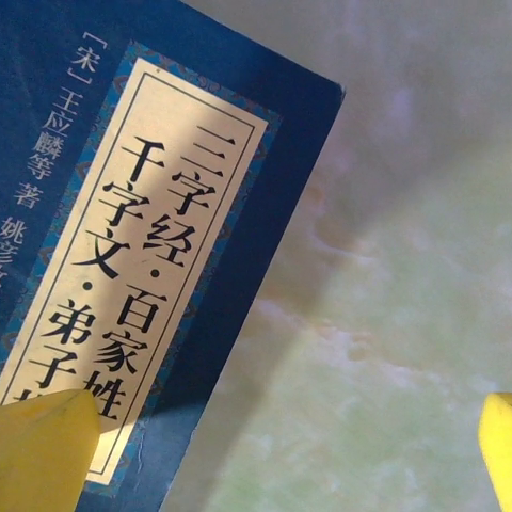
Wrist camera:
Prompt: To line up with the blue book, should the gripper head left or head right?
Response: Left.

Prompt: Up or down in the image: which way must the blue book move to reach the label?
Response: Down.

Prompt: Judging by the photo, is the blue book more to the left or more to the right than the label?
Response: Left.

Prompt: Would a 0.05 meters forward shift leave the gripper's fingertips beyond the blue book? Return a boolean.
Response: True

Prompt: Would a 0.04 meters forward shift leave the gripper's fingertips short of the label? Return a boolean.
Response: False

